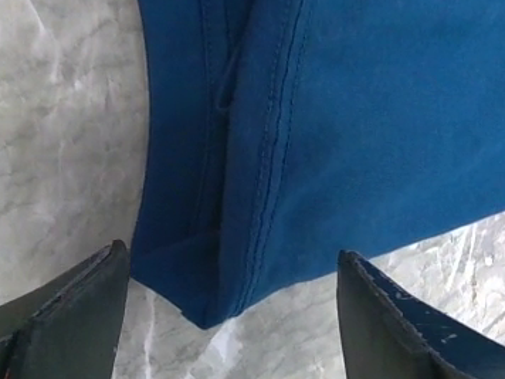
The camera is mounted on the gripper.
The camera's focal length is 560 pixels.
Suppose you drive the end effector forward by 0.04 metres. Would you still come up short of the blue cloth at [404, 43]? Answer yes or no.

yes

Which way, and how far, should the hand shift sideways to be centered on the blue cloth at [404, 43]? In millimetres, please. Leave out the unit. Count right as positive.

53

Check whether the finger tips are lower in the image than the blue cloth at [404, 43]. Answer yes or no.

yes

